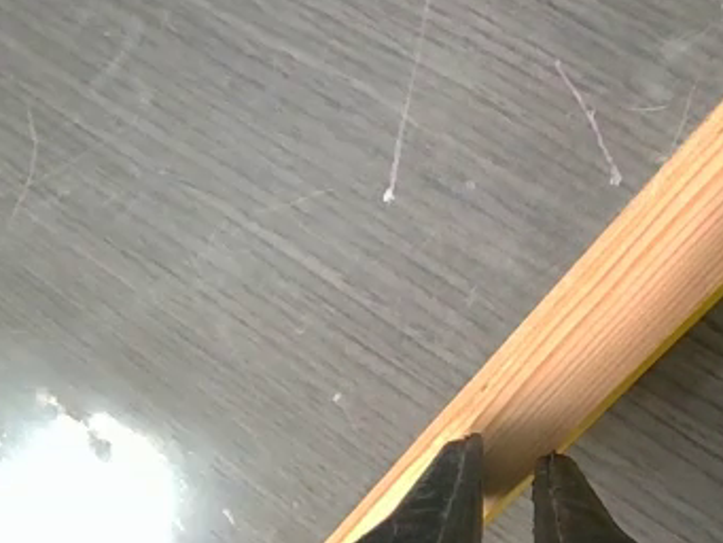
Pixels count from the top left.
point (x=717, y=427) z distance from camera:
14.3 centimeters
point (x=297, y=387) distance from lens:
19.4 centimeters
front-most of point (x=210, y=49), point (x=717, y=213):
Point (x=717, y=213)
